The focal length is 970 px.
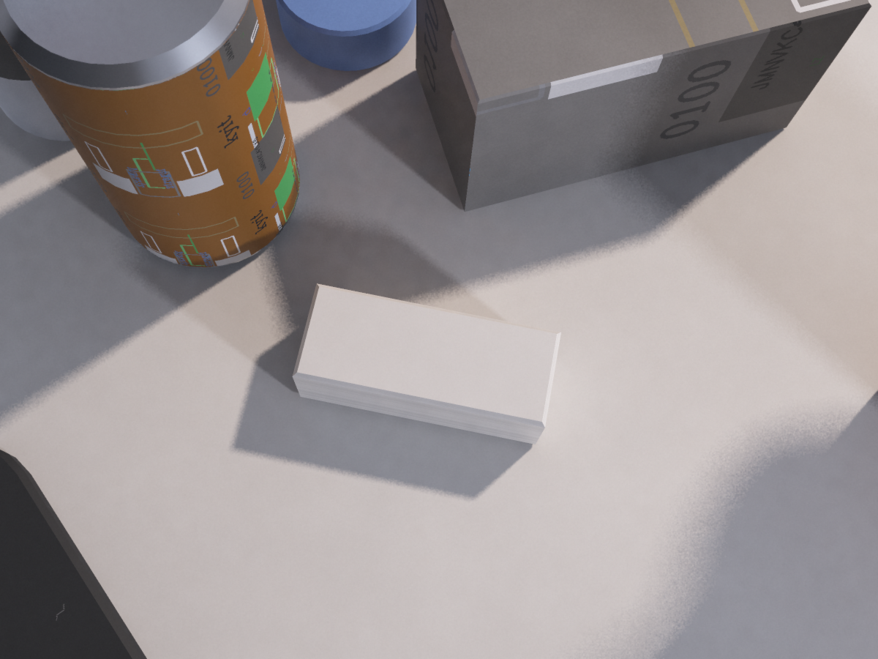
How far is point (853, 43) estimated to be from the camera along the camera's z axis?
388 millimetres

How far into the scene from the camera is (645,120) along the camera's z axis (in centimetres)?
33.3

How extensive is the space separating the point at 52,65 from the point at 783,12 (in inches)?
8.43

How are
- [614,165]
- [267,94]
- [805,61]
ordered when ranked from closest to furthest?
[267,94], [805,61], [614,165]

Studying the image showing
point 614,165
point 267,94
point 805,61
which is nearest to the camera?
point 267,94

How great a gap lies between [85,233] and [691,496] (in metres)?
0.233

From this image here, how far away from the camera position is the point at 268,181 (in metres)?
0.315

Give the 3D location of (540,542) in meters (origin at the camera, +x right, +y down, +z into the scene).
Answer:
(0.033, 0.070, 0.321)

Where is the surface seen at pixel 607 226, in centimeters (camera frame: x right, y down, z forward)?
(6.2, -3.8, 35.9)

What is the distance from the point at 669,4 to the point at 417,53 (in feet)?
0.334

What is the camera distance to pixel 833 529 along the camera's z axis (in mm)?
326

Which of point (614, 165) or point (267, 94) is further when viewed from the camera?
point (614, 165)

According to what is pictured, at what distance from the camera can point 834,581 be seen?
320 millimetres

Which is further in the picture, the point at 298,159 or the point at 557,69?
the point at 298,159

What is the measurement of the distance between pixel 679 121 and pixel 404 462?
0.152m

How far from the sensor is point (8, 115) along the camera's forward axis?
0.361 meters

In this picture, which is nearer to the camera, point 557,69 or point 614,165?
point 557,69

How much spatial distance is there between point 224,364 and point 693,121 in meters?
0.186

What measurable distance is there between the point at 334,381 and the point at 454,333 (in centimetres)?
4.2

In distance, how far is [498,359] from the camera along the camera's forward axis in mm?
313

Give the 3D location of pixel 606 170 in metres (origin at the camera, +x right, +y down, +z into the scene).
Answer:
(0.062, -0.059, 0.362)

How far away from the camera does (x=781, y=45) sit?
311mm

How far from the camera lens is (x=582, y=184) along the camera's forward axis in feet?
1.196
